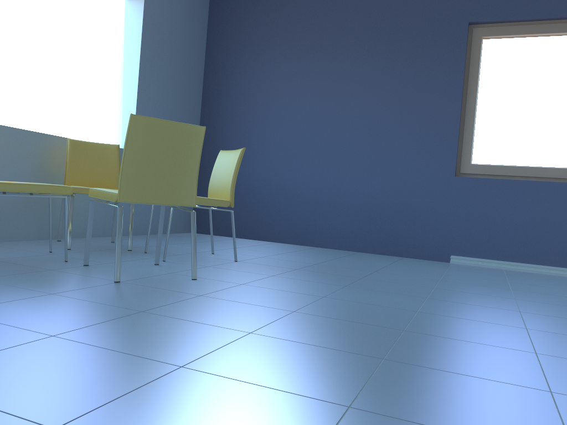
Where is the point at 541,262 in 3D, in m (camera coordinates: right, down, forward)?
(1.99, 0.38, 3.79)

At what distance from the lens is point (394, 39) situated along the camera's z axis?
4.24m

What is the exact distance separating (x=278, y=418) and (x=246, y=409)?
0.21 ft

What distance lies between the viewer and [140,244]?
11.6 ft

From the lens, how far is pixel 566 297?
104 inches

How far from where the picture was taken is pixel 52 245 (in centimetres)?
304

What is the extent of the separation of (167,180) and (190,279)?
46 centimetres

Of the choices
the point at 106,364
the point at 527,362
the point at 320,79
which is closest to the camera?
the point at 106,364

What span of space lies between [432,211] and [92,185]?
266cm

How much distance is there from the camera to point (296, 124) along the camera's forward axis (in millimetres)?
4571

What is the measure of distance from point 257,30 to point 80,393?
14.3ft

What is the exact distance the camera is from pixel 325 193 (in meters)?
4.45

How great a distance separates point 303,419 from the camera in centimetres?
89

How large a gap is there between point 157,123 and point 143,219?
7.72 ft

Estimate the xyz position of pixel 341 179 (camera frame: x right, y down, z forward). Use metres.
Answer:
(0.52, -0.30, 4.40)

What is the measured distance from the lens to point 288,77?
181 inches

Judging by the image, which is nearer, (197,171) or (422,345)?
(422,345)

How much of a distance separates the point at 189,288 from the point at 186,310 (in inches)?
15.7

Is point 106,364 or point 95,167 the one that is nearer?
point 106,364

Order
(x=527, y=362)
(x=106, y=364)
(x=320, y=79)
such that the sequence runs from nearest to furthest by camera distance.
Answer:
1. (x=106, y=364)
2. (x=527, y=362)
3. (x=320, y=79)

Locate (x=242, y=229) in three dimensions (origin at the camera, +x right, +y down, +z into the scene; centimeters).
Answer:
(-40, 17, 477)

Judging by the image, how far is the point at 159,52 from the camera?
428 cm

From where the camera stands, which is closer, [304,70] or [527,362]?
[527,362]
